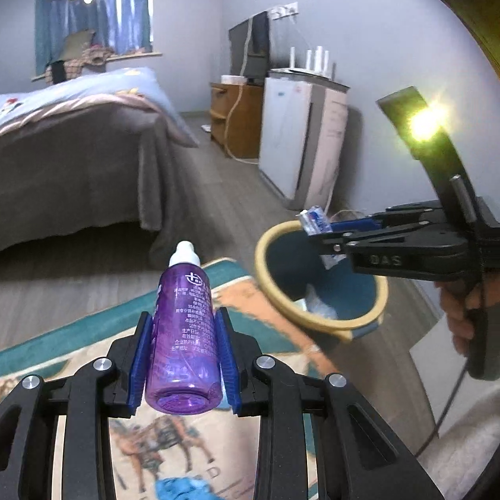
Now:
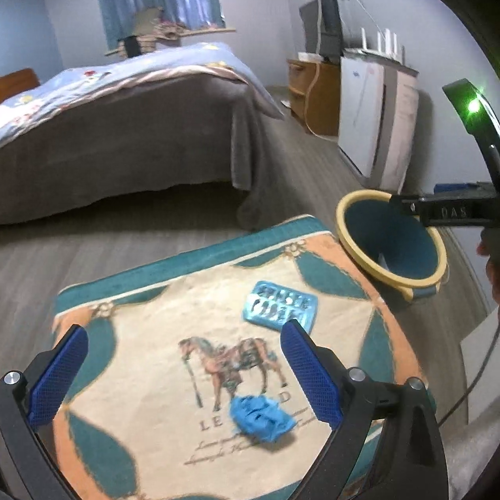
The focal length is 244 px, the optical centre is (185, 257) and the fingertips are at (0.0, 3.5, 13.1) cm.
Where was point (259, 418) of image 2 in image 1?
out of view
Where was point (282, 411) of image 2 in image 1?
[211, 493]
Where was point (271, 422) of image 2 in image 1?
out of view
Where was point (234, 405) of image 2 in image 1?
[158, 488]
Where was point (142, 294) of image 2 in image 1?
[44, 369]
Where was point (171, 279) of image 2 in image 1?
[72, 352]
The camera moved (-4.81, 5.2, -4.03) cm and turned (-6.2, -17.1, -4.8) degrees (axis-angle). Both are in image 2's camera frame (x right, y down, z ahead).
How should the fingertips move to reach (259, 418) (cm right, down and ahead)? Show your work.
Same point in image 1: out of view, so can't triangulate
Depth by eye ≈ 20.7 cm
Right of the camera ≈ 7.8 cm
Down from the camera ≈ 16.9 cm
Offset = (right, down, depth) - fingertips = (7.8, 16.9, 20.7) - (0.0, 3.5, 13.1) = (7.8, 13.4, 7.6) cm
If I closed now, would that point be between the fingertips? no
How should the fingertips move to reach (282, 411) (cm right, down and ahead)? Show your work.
Same point in image 1: (211, 493)
Lens distortion: too large to triangulate
Depth by eye ≈ 20.5 cm
Right of the camera ≈ 10.2 cm
Down from the camera ≈ 16.3 cm
Offset = (right, down, depth) - fingertips = (10.2, 16.3, 20.5) - (0.0, 3.5, 13.1) = (10.2, 12.8, 7.4) cm
If I closed now, would that point be between the fingertips? no
